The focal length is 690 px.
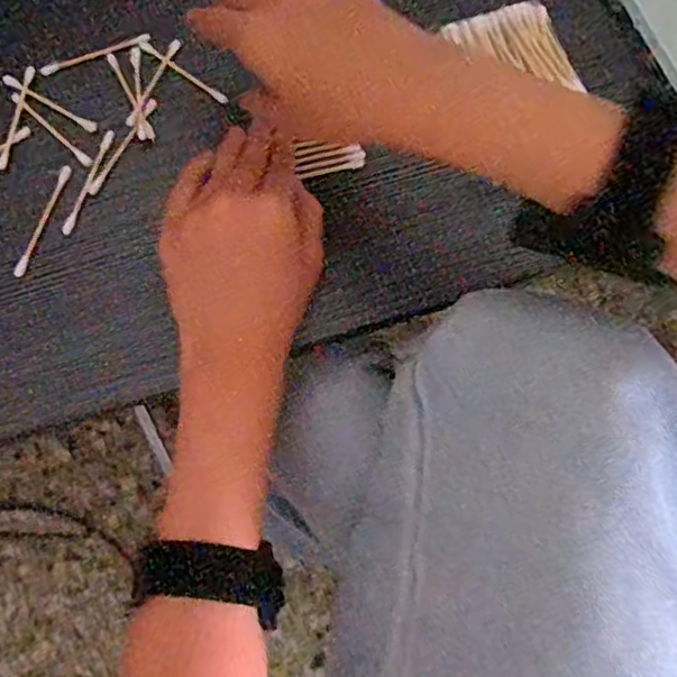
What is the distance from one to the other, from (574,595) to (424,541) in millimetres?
60

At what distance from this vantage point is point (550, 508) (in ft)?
0.918

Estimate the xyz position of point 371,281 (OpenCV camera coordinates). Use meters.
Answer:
(0.016, -0.031, 0.359)

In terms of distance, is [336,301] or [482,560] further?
[336,301]

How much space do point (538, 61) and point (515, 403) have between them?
218 millimetres

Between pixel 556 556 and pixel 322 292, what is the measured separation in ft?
0.536

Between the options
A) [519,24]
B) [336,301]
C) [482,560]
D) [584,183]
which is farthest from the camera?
[519,24]

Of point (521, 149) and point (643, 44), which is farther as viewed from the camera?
point (643, 44)

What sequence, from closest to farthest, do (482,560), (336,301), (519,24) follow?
(482,560), (336,301), (519,24)

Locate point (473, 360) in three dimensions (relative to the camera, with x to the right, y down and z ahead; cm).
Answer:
(5.5, 0.8, 30.0)

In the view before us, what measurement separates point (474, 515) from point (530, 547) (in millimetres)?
23

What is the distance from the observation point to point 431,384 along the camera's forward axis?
313mm

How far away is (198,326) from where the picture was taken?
32.8 cm

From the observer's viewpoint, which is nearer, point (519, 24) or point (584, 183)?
point (584, 183)

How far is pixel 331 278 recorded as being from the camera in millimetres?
362

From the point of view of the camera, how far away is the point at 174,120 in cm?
39.3

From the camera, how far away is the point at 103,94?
0.396 metres

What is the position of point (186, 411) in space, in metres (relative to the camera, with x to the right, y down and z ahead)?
(-0.072, 0.033, 0.322)

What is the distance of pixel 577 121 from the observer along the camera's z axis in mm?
262

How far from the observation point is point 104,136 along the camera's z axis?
1.270 ft

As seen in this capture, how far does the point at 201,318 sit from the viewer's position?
1.069ft

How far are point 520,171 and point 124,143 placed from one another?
9.05 inches

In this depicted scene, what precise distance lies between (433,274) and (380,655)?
0.573 feet
